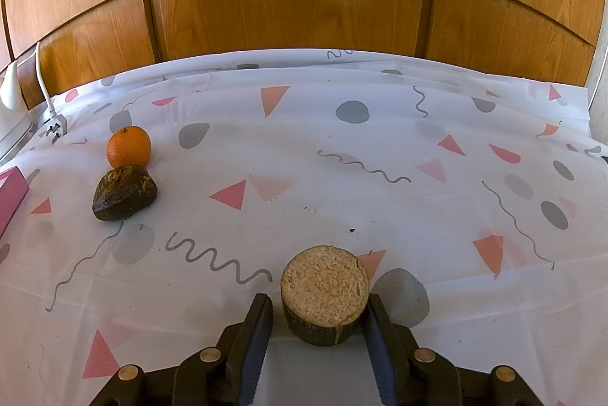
Q1. Determine whether the dark fruit seen at (125, 192) must move left or right to become horizontally centred in the image.
a. left
b. right
A1. b

Q2. If the robot picked up the cut stub, which horizontal direction would it need to carry it to reach the dark fruit seen at (125, 192)?
a. left
b. right
A2. a

Q3. I'm curious, is the cut stub wider than 5.2 cm?
a. Yes
b. No
A3. b

Q4. The cut stub stays put; if you carried the tangerine there, would you move it right or left across the image?
a. left
b. right
A4. b

Q5. Ignoring left and right, is the dark fruit seen at (125, 192) up or down from the cut stub in the picture?
a. down
b. up
A5. b

Q6. Would a robot that picked up the tangerine and carried it to the cut stub need to move it farther from the camera or closer to the camera?
a. closer
b. farther
A6. a

Q7. To be placed on the cut stub, does the tangerine have to go down or up in the frame?
a. up
b. down
A7. b

